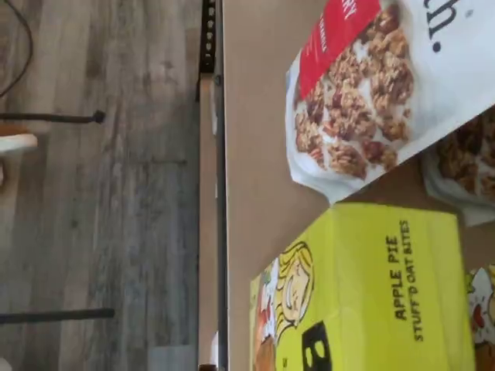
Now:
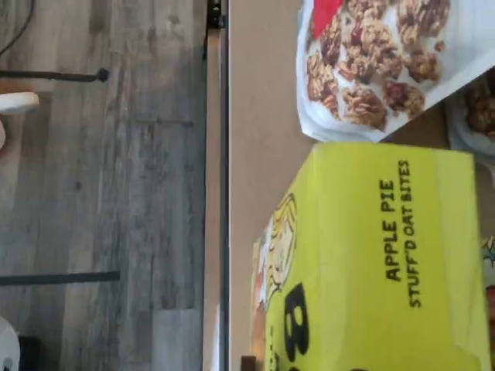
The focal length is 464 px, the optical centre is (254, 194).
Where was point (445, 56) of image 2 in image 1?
[411, 121]
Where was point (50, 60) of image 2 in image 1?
[48, 103]
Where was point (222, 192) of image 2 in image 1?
[220, 233]
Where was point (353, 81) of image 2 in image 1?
[335, 138]
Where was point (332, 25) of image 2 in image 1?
[315, 90]
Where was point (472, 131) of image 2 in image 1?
[444, 177]
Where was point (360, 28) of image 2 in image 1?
[340, 94]
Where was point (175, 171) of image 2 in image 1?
[170, 208]
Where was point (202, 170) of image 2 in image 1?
[195, 206]
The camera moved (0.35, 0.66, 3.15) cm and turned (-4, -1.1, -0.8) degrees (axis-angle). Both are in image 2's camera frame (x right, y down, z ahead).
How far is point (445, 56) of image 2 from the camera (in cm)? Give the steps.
Match in image 1: (411, 121)
Lens distortion: small
With the camera's turn undone = (411, 121) rotated by (4, 1.1, 0.8) degrees = (424, 89)
Disparity in y = 89 - 56 = 33 px
Pixels from centre = 89 - 194 = -105 px
Depth = (focal length · move down - pixels from centre · move ahead) / disparity = (464 · 0.66 - (-105) · 3.15) / 33 = (306.24 - (-330.75)) / 33 = 636.99 / 33 = 19.3 cm
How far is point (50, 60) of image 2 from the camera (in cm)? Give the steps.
Match in image 1: (48, 103)
Lens distortion: small
With the camera's turn undone = (48, 103) rotated by (4, 1.1, 0.8) degrees = (57, 67)
Disparity in x = 57 - 50 = 7 px, too small to triangulate
Depth ≈ 110.3 cm
